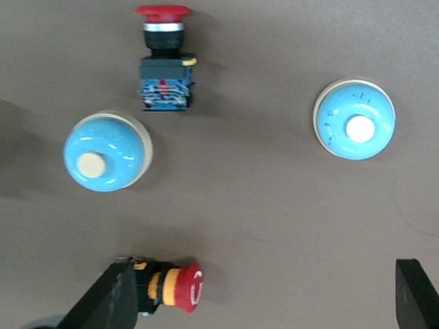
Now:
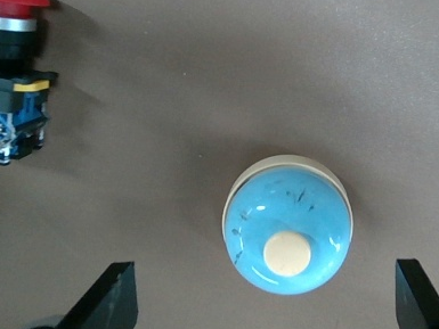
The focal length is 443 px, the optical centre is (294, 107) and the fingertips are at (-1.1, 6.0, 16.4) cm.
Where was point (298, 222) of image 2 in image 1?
[362, 111]
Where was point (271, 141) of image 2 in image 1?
[336, 72]
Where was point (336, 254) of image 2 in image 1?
[389, 128]
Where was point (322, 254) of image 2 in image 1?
[380, 128]
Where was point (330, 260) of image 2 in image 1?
[385, 132]
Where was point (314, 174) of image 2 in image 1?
[367, 85]
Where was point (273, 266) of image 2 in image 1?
[353, 138]
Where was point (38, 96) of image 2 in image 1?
[190, 69]
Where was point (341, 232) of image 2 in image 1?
[389, 115]
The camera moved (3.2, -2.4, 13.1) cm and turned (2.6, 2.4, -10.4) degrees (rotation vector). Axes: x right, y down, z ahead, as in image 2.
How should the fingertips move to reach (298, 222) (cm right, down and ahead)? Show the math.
Match in image 1: (362, 111)
Lens distortion: small
Without the rotation = (362, 111) rotated by (-2.6, -2.4, 10.4) degrees = (340, 141)
Parallax in y = 141 - 222 = -81 px
Pixels from centre = 141 - 107 = 34 px
Depth = (focal length × move down - pixels from centre × move ahead) / parallax = (443 × (-2.4) - 34 × 13.1) / (-81) = (-1063.2 - 445.4) / (-81) = -1508.6 / (-81) = 18.6 cm
Right of the camera = (x - centre x) × depth / focal length = (298 - 294) × 18.6 / 443 = 0.2 cm
Down from the camera = (y - centre y) × depth / focal length = (222 - 107) × 18.6 / 443 = 4.8 cm
Offset = (right, down, depth) - fingertips = (0.2, 4.8, 18.6) - (-1.1, 6.0, 16.4) = (1.3, -1.2, 2.2) cm
Would the fingertips close on that exact spot? no
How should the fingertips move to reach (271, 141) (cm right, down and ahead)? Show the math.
Match in image 1: (336, 72)
Lens distortion: small
Without the rotation = (336, 72) rotated by (-2.6, -2.4, 10.4) degrees = (321, 99)
Parallax in x = 321 - 271 = 50 px
Pixels from centre = 321 - 294 = 27 px
Depth = (focal length × move right - pixels from centre × move ahead) / parallax = (443 × 3.2 - 27 × 13.1) / 50 = (1417.6 - 353.7) / 50 = 1063.9 / 50 = 21.3 cm
Right of the camera = (x - centre x) × depth / focal length = (271 - 294) × 21.3 / 443 = -1.1 cm
Down from the camera = (y - centre y) × depth / focal length = (141 - 107) × 21.3 / 443 = 1.6 cm
Offset = (right, down, depth) - fingertips = (-1.1, 1.6, 21.3) - (-1.1, 6.0, 16.4) = (0.0, -4.4, 4.9) cm
Would the fingertips close on that exact spot? no
